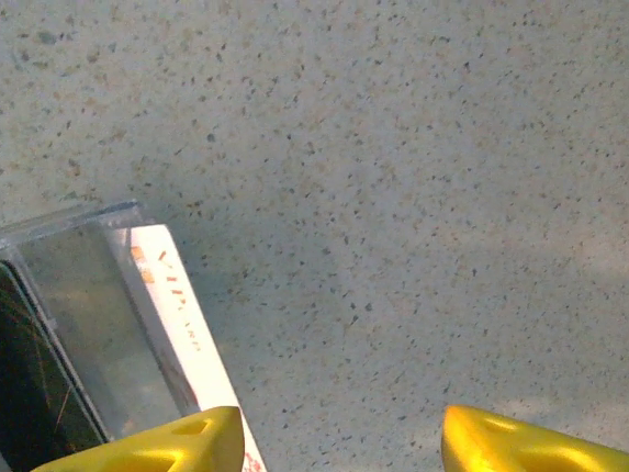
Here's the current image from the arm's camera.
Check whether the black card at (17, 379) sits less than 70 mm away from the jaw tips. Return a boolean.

false

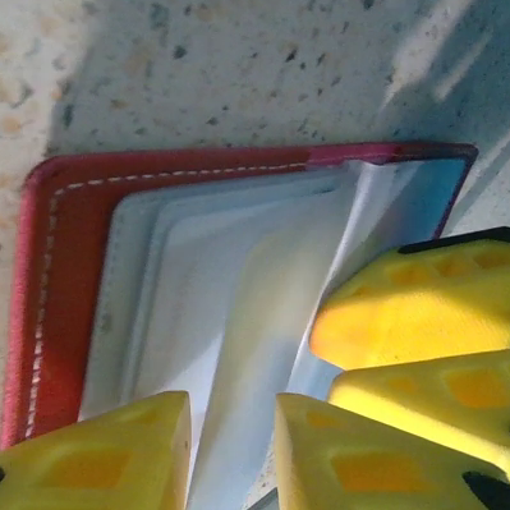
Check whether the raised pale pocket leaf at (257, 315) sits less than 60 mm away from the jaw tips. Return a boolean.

true

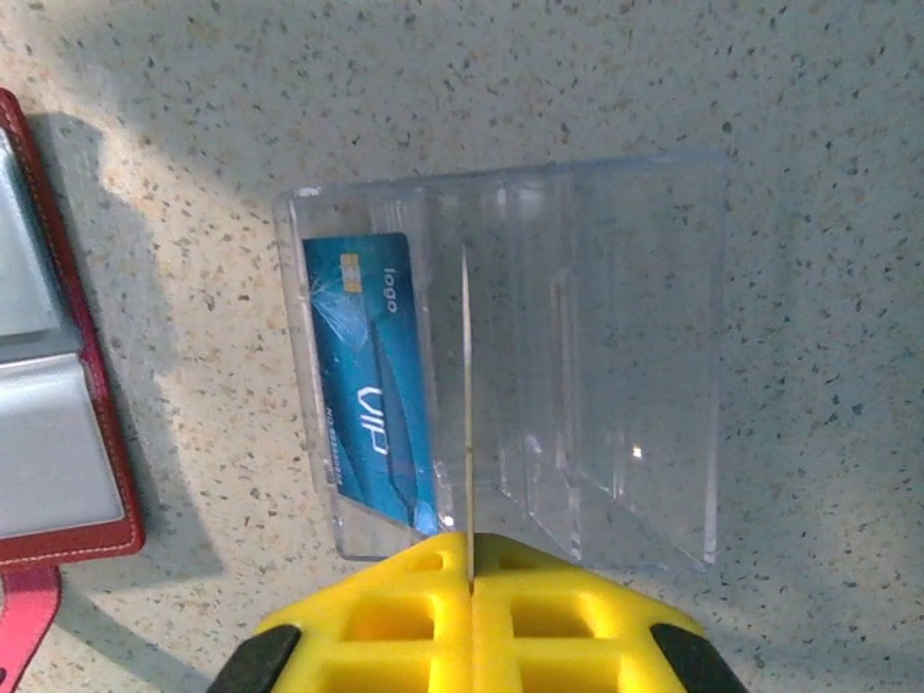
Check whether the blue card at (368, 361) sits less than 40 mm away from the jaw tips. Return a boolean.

false

